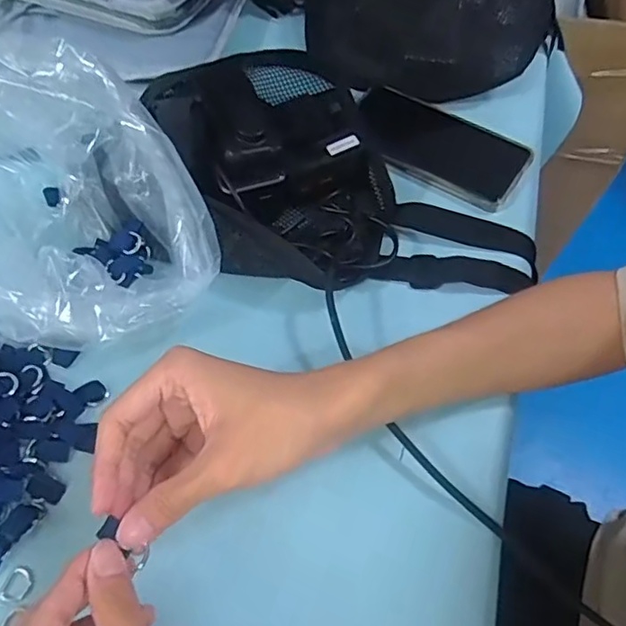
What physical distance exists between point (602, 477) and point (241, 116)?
1.049 meters

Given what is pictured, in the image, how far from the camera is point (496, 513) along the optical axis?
0.374 m

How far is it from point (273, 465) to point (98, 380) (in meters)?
0.169

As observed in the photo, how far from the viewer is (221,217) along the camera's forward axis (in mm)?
414

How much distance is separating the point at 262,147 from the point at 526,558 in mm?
424

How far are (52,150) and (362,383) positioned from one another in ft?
0.924

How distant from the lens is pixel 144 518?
0.292 m

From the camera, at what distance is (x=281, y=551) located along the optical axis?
1.134ft

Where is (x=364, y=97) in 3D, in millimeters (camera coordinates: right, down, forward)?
(50, -211, 560)

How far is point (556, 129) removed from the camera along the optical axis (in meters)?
0.782

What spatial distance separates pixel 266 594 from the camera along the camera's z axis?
33.6 centimetres

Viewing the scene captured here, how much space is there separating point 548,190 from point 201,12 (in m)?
0.583

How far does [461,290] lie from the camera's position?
0.447 m

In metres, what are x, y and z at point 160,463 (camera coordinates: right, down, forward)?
(-0.089, 0.087, 0.333)

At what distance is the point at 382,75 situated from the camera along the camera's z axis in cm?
54.1

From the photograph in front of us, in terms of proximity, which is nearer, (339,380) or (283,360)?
(339,380)

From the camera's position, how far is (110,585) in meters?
0.274

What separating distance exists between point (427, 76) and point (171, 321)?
0.331m

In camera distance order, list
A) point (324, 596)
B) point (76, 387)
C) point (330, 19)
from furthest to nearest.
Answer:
point (330, 19) → point (76, 387) → point (324, 596)

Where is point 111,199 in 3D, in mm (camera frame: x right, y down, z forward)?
(-152, -86, 423)

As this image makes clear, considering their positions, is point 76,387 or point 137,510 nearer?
point 137,510

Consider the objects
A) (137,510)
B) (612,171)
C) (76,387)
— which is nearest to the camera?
(137,510)

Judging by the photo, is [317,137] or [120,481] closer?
[120,481]
